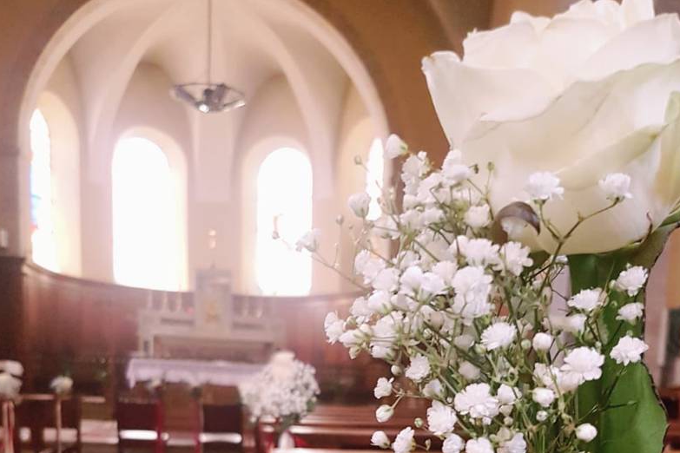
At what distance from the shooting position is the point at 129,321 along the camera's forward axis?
10.8 metres

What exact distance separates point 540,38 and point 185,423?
8.85m

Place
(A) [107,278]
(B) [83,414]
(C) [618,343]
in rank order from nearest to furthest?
(C) [618,343], (B) [83,414], (A) [107,278]

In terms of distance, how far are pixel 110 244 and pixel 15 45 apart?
15.2 feet

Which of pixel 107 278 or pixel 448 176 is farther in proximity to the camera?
pixel 107 278

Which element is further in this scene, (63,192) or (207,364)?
(63,192)

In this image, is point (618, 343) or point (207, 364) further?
point (207, 364)

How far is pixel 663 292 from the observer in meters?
4.45

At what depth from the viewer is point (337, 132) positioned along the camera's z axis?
11450 millimetres

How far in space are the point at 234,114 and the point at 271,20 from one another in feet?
7.51

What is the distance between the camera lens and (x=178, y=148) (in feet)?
39.9

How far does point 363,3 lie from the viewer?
7492 millimetres

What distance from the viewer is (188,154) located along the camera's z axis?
12244 millimetres

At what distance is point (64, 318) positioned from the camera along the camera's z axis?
9.90 meters

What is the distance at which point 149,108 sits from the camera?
11.9m

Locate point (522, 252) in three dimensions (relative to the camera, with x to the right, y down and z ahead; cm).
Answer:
(16, 2, 55)

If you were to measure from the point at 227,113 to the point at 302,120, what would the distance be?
1408mm

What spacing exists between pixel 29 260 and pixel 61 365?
1679mm

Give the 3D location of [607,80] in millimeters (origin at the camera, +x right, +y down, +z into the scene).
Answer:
(224, -123, 536)

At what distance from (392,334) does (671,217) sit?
28 cm

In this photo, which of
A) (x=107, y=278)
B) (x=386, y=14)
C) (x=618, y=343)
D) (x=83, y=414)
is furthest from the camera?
(x=107, y=278)

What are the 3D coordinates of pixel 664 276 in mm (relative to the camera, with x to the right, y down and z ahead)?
(2238, 344, 4374)

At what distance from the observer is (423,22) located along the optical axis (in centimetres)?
736
